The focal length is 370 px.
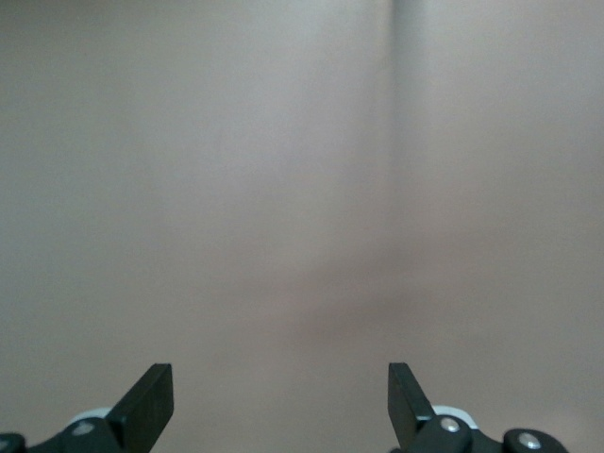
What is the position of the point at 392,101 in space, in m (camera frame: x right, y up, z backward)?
(0.117, 0.173, -0.488)

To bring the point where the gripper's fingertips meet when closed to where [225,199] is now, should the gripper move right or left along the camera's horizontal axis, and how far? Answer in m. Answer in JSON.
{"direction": "left", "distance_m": 0.099}

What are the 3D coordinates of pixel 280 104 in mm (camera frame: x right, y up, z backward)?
(-32, 168, -485)

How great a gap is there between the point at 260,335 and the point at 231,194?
20.5cm

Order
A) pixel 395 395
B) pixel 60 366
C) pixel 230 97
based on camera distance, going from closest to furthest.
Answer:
pixel 395 395 → pixel 230 97 → pixel 60 366

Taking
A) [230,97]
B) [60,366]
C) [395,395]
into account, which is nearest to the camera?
[395,395]

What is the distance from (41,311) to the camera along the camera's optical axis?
515mm

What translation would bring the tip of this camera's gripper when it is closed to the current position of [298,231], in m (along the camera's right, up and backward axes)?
(0.002, 0.061, -0.344)

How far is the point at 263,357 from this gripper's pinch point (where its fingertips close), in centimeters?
38.9

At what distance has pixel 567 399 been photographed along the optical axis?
0.549 meters

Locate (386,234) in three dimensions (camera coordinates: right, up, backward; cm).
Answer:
(11.4, -0.5, -51.1)

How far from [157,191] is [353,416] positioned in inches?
17.07

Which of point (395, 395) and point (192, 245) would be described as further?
point (192, 245)

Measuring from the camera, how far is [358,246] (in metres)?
0.512

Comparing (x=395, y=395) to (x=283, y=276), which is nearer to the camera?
(x=395, y=395)

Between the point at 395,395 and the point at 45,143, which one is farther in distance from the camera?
the point at 45,143

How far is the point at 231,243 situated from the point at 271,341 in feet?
0.498

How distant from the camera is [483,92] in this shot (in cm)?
48.8

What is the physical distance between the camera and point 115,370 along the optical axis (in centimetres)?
52.9

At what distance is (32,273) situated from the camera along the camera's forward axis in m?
0.508

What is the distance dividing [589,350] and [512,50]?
0.447 m

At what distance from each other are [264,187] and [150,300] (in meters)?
0.228

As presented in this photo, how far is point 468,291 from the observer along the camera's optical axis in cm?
52.4

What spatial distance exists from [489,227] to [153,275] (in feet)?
1.565

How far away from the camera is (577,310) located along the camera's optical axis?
1.742 ft

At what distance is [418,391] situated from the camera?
124 millimetres

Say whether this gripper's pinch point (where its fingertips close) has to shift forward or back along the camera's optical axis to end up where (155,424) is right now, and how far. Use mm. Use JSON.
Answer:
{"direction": "back", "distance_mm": 31}
